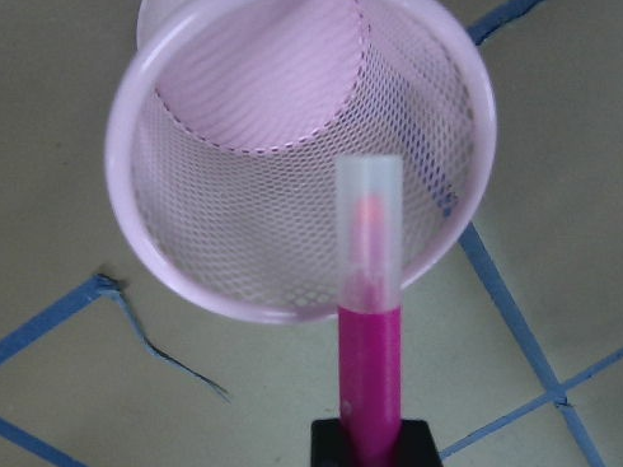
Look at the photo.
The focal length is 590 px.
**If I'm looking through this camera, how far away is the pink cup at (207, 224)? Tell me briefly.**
Maybe 6.7 inches.

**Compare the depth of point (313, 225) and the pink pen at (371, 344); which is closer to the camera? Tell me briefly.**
The pink pen at (371, 344) is in front.

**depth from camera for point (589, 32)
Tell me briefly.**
Maybe 9.4 inches.

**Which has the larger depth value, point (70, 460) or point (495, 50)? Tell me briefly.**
Probably point (70, 460).

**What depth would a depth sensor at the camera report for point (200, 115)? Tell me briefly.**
That's 8.6 inches.

